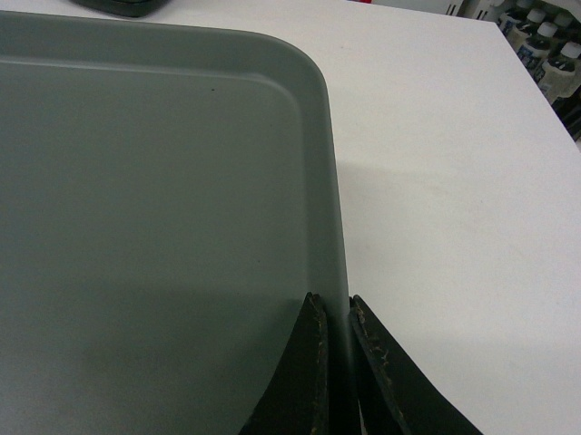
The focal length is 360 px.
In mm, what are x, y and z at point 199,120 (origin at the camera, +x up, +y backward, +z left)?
(40, -143, 39)

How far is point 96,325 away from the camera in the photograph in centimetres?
9.7

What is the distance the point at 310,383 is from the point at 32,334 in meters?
0.078

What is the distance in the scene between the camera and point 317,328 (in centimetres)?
8.1

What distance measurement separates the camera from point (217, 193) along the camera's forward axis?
0.125m

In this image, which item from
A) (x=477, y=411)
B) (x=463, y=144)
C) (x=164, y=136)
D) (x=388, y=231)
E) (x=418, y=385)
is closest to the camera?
(x=418, y=385)

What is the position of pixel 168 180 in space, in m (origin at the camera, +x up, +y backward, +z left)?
(0.015, -0.127, 0.045)

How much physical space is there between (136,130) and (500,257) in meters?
0.211

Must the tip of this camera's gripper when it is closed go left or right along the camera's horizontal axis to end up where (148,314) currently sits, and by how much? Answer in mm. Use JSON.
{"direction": "left", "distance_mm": 50}

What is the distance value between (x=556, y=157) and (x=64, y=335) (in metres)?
0.346

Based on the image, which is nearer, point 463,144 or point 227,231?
point 227,231

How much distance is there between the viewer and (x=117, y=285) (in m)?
0.105

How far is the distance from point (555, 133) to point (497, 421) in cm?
26.3

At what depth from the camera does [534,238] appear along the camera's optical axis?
0.766 feet

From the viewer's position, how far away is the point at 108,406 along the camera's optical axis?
0.087 metres

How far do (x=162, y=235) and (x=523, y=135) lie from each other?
31.2 cm

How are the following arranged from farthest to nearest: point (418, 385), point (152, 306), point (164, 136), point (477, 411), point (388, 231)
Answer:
point (388, 231) > point (477, 411) > point (164, 136) > point (152, 306) > point (418, 385)

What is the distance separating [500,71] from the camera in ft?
1.211

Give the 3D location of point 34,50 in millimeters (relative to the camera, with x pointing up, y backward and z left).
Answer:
(73, -153, 111)

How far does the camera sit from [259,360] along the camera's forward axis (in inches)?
3.79

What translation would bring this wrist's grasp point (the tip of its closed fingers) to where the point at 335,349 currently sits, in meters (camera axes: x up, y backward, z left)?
(-0.008, 0.014, 0.000)

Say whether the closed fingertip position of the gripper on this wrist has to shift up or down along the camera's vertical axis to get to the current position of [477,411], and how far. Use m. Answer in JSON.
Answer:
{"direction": "down", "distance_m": 0.064}

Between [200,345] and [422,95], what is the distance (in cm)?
30.2

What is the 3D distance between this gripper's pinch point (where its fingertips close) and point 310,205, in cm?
3.6

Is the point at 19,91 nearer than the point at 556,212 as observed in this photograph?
Yes

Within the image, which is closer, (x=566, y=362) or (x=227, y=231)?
(x=227, y=231)

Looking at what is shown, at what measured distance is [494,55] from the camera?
1.272 ft
